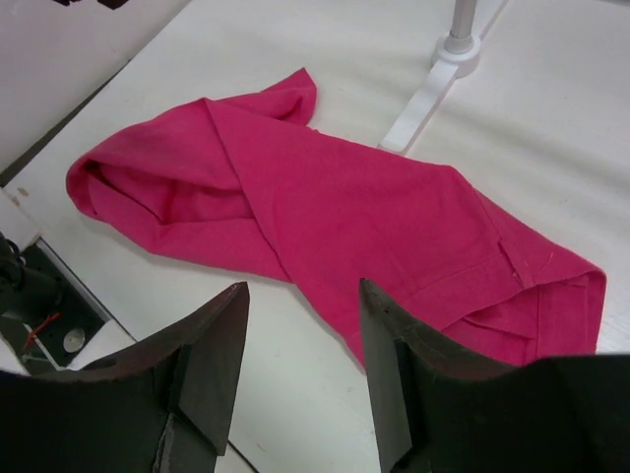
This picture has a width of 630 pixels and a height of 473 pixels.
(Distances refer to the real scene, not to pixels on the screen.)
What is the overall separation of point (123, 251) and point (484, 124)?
48.3 cm

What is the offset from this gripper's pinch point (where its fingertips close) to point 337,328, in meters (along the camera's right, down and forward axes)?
(0.026, 0.071, 0.244)

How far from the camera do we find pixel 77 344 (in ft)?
1.549

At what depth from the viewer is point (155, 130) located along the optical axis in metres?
0.540

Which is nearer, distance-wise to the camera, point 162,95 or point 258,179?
point 258,179

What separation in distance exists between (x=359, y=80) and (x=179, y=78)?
0.987 feet

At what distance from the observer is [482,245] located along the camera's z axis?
38.9 cm

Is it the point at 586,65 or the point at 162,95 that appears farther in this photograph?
the point at 162,95

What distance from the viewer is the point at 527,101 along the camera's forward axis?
1.502 ft

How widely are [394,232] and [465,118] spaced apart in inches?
7.02

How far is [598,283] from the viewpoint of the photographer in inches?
13.77

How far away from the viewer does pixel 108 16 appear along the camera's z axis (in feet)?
2.134

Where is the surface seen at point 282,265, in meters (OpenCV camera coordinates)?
(-0.039, 0.029, 0.434)

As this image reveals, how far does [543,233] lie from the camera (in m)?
0.393

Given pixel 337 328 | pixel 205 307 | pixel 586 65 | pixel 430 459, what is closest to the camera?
pixel 430 459

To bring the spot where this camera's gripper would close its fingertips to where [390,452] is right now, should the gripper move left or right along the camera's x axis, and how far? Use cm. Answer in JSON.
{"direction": "right", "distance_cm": 2.2}

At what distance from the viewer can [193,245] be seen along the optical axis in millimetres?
484

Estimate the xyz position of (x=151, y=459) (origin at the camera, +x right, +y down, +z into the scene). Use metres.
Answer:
(-0.029, 0.038, 0.067)

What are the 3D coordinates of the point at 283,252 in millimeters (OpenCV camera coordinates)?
(-38, 15, 435)

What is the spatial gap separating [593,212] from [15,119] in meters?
0.825

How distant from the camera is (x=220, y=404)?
0.340ft

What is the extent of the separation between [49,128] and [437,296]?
701mm

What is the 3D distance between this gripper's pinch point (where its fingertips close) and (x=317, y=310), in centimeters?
26.2

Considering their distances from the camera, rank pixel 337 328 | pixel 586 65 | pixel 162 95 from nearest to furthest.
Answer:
pixel 337 328 < pixel 586 65 < pixel 162 95

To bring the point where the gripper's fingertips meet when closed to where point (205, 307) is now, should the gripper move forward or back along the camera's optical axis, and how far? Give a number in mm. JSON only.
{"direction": "back", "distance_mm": 35}

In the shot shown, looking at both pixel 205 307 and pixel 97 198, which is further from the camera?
pixel 97 198

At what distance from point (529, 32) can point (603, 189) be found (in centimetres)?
24.0
